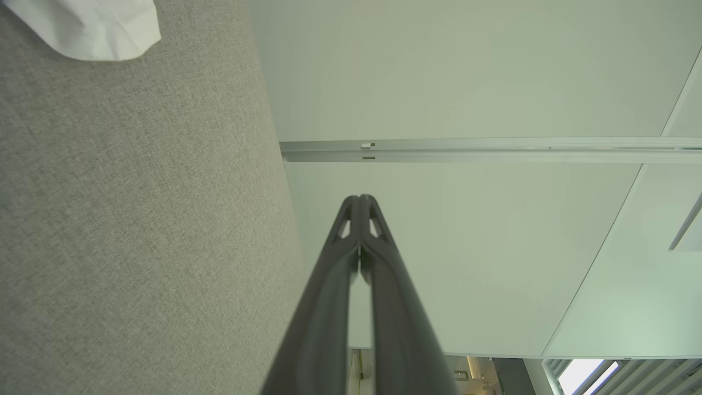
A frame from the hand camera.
(1) Say how much deeper point (542, 232) sits than point (490, 71).
Solution: Roughly 182 mm.
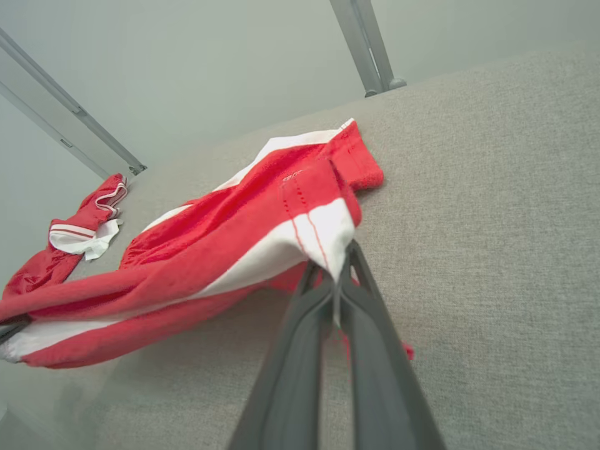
(2) Say how much deeper point (563, 99) sits than point (509, 218).
Solution: Roughly 41 mm.
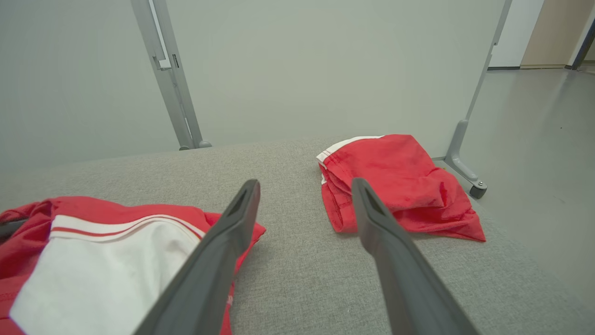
(3) Say how much deeper point (405, 129) sits than point (137, 316).
Solution: Roughly 717 mm.
